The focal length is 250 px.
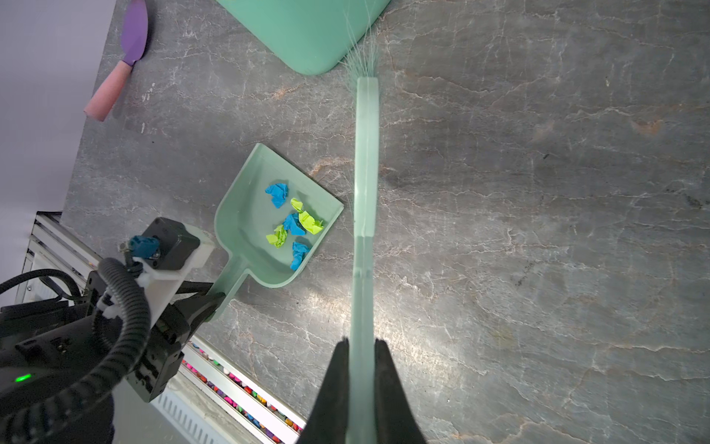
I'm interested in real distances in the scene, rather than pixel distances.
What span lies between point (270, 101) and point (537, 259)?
0.36 m

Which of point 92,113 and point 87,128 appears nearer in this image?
point 92,113

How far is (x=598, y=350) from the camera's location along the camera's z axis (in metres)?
0.22

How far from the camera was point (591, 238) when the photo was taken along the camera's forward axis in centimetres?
22.1

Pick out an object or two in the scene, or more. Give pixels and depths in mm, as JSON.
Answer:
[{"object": "mint dustpan", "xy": [250, 215], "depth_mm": 341}]

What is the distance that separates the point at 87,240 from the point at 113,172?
13.4 centimetres

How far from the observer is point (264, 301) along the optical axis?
328mm

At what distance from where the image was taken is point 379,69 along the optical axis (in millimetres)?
289

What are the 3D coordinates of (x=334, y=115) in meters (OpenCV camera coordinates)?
(-0.031, -0.113, 0.306)

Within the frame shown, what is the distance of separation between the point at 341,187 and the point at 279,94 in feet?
0.49

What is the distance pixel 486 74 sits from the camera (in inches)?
9.98

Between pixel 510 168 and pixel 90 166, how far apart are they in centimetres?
68.7

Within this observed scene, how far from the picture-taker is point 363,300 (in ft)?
0.30

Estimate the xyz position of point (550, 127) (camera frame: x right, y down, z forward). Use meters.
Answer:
(0.179, -0.076, 0.235)

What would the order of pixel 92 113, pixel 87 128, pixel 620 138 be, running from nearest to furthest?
pixel 620 138
pixel 92 113
pixel 87 128

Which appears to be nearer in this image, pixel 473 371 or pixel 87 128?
pixel 473 371

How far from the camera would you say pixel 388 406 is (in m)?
0.07

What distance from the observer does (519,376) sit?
9.24 inches
